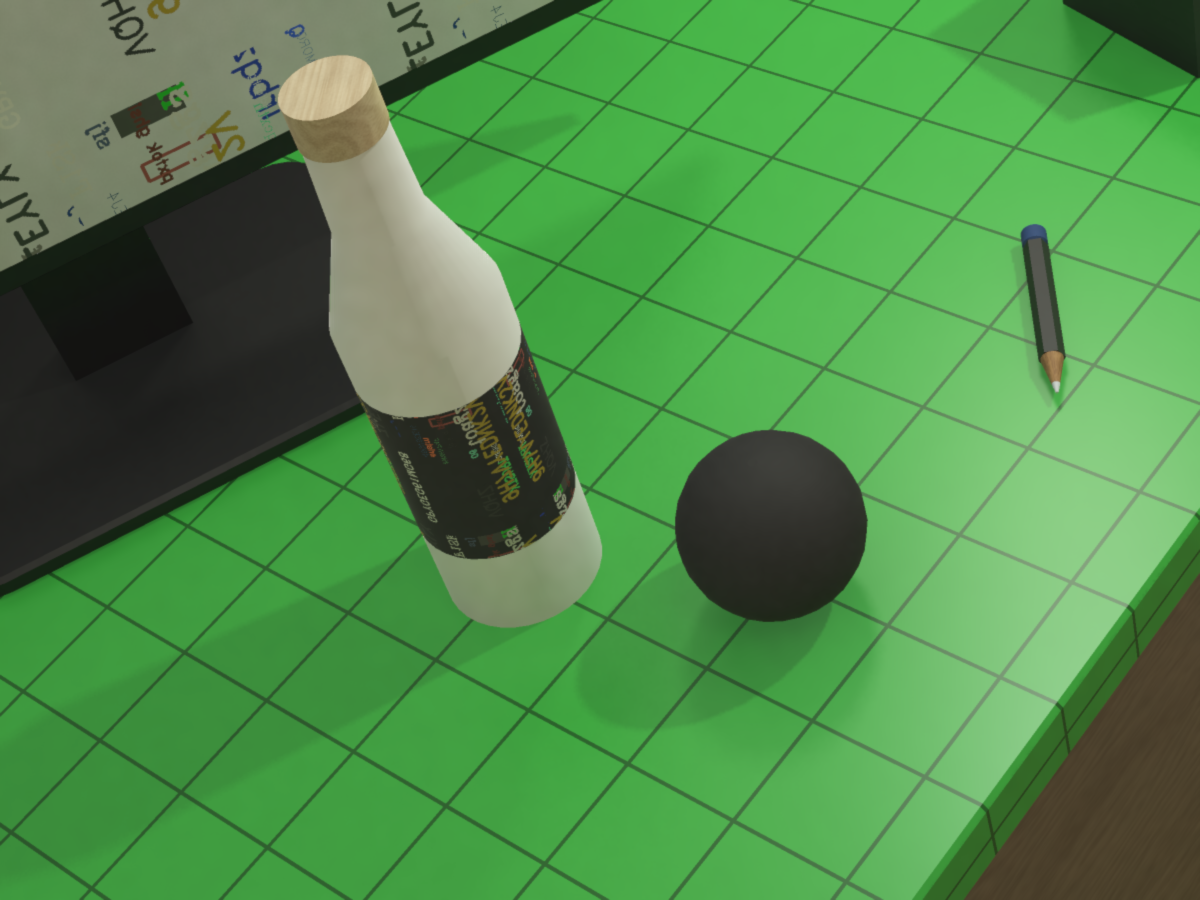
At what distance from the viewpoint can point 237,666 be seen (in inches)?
34.27

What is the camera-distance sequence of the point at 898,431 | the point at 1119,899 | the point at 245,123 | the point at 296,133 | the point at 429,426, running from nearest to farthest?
the point at 296,133
the point at 429,426
the point at 898,431
the point at 245,123
the point at 1119,899

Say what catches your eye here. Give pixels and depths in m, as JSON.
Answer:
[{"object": "bottle", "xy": [440, 364], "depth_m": 0.752}]

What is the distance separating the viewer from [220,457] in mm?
934

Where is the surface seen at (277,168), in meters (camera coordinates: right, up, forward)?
(-0.145, 0.127, 1.051)

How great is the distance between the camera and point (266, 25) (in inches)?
35.75

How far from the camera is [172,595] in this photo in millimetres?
903

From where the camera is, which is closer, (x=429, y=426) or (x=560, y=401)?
(x=429, y=426)

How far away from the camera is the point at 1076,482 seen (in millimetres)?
833

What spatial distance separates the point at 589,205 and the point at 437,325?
26.4cm

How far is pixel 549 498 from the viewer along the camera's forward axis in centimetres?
81.6

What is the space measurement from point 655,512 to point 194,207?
29.9 cm

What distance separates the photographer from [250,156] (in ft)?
3.09

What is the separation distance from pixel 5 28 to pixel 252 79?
0.10 m

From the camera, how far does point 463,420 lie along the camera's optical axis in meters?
0.77

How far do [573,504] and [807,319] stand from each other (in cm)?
14.5

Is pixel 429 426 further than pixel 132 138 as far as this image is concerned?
No

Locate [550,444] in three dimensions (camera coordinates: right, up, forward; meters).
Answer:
(-0.017, 0.002, 0.809)
